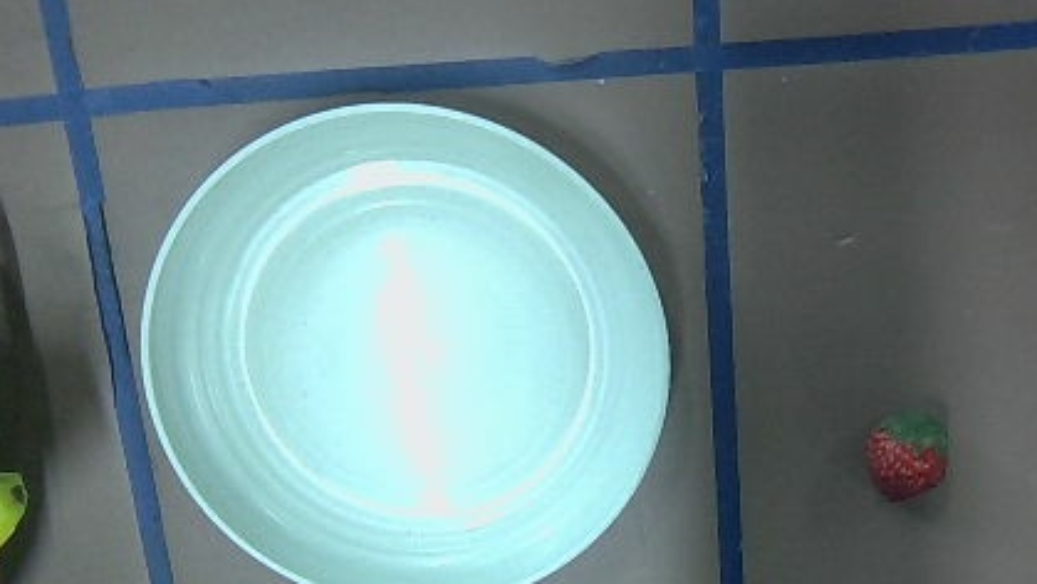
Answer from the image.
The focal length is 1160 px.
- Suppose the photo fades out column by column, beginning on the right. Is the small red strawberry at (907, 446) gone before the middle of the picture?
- yes
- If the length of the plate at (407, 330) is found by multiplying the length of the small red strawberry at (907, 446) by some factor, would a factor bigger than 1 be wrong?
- no
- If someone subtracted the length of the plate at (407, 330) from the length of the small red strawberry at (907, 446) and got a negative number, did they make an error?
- no
